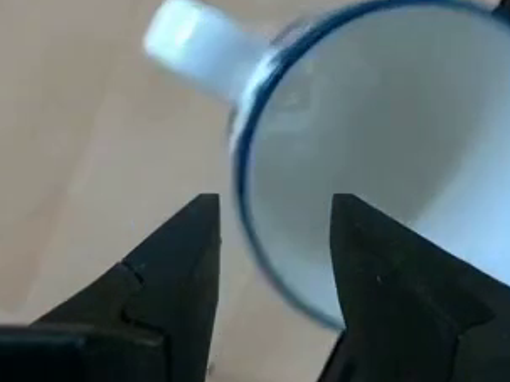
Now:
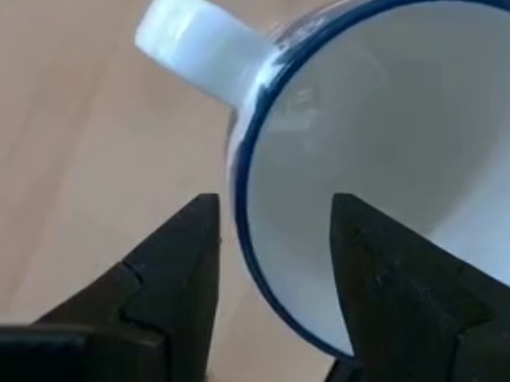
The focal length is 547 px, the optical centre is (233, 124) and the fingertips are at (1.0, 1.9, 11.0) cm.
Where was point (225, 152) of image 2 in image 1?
[227, 141]
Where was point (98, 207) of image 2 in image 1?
[107, 204]
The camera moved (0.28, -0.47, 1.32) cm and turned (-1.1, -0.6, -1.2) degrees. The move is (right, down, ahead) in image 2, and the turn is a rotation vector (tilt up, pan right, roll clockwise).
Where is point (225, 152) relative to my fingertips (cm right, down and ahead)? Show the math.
In image 1: (227, 141)
Lens distortion: small
Corrected for the turn = (227, 141) rotated by (1.1, 0.6, 1.2) degrees = (232, 130)
Shift in y = 130 - 152 = -22 px
Pixels from centre = 130 - 124 = 6 px
Depth = (focal length × move down - pixels from centre × move ahead) / shift = (547 × (-0.47) - 6 × 1.32) / (-22) = (-257.09 - 7.92) / (-22) = -265.01 / (-22) = 12.0 cm
Right of the camera = (x - centre x) × depth / focal length = (225 - 233) × 12.0 / 547 = -0.2 cm
Down from the camera = (y - centre y) × depth / focal length = (152 - 124) × 12.0 / 547 = 0.6 cm
From the fingertips = (right, down, depth) - fingertips = (-0.2, 0.6, 12.0) - (1.0, 1.9, 11.0) = (-1.2, -1.3, 1.0) cm
If I closed now, would that point be between the fingertips? maybe
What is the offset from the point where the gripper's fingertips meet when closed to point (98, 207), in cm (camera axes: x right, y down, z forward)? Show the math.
In image 1: (107, 204)
Lens distortion: small
Corrected for the turn = (107, 204) rotated by (1.1, 0.6, 1.2) degrees = (112, 191)
Shift in y = 191 - 207 = -16 px
Pixels from centre = 191 - 124 = 67 px
Depth = (focal length × move down - pixels from centre × move ahead) / shift = (547 × (-0.47) - 67 × 1.32) / (-16) = (-257.09 - 88.44) / (-16) = -345.53 / (-16) = 21.6 cm
Right of the camera = (x - centre x) × depth / focal length = (98 - 233) × 21.6 / 547 = -5.3 cm
Down from the camera = (y - centre y) × depth / focal length = (207 - 124) × 21.6 / 547 = 3.3 cm
From the fingertips = (right, down, depth) - fingertips = (-5.3, 3.3, 21.6) - (1.0, 1.9, 11.0) = (-6.3, 1.4, 10.6) cm
If I closed now, would that point be between the fingertips? no
